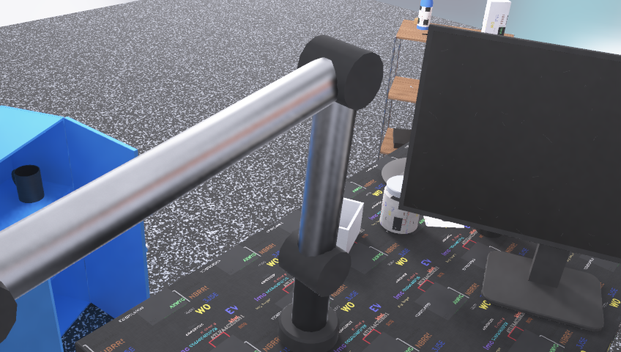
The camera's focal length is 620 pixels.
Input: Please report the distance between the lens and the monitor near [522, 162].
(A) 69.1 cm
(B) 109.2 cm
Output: (B)
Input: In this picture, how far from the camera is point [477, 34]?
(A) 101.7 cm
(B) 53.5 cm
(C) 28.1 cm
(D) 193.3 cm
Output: (A)
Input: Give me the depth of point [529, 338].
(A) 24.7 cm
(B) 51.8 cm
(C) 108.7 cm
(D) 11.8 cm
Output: (C)
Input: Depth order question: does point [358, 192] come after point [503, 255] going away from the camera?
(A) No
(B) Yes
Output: (B)
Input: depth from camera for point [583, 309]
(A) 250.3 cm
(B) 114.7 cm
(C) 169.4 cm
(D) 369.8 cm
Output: (B)
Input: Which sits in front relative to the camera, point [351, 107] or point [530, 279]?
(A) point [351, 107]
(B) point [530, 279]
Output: (A)
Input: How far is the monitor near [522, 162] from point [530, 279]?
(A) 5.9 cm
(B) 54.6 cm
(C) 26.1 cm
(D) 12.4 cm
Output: (C)
